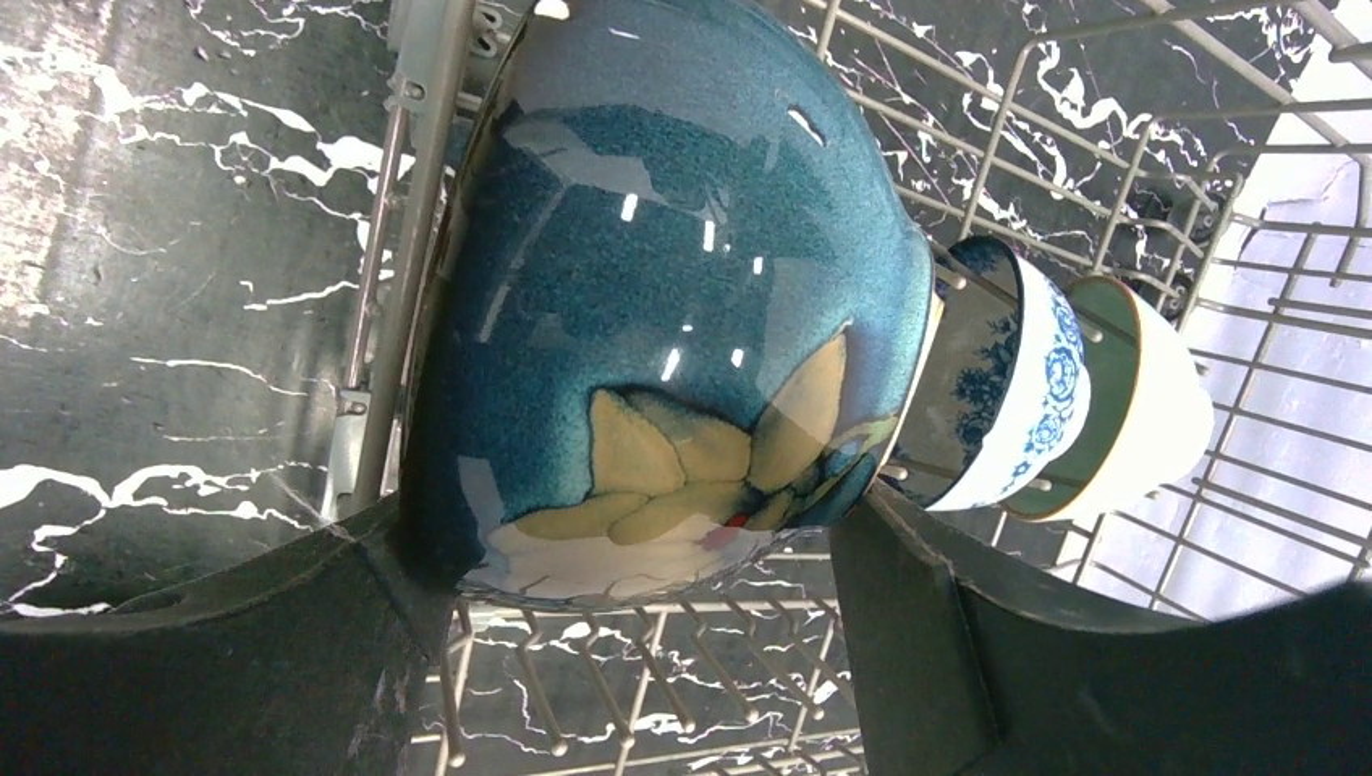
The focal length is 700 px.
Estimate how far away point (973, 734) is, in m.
0.074
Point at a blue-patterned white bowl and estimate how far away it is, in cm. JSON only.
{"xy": [1002, 392], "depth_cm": 23.7}
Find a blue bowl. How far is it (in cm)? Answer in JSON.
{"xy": [669, 371], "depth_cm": 8.9}
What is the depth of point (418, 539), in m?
0.108
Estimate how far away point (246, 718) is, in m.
0.067
